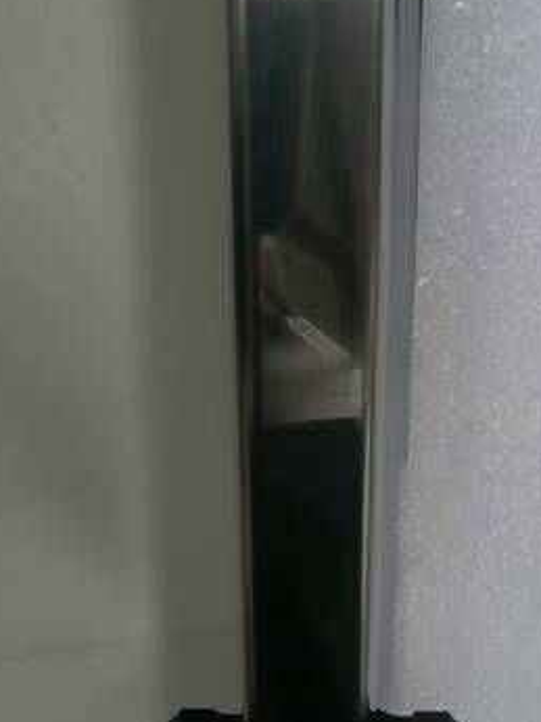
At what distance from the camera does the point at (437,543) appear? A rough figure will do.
~11 centimetres
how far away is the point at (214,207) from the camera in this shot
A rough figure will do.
~9 centimetres
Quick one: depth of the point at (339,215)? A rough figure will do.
~7 centimetres
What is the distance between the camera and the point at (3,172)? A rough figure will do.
~9 centimetres
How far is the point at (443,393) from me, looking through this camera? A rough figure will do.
~10 centimetres
